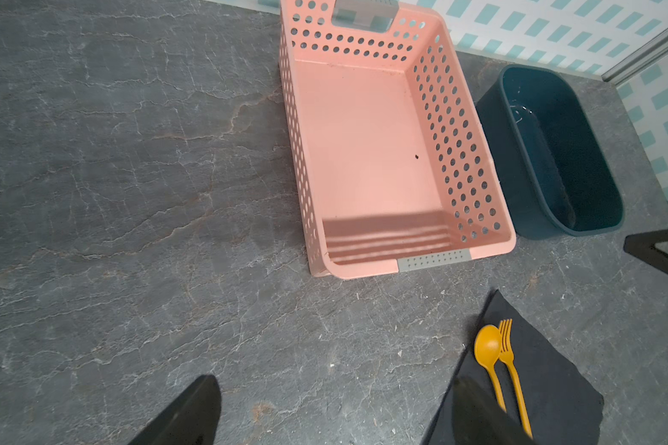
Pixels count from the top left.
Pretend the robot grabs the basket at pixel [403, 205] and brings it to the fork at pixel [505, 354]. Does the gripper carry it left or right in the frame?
right
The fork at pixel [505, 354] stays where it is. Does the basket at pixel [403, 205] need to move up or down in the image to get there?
down
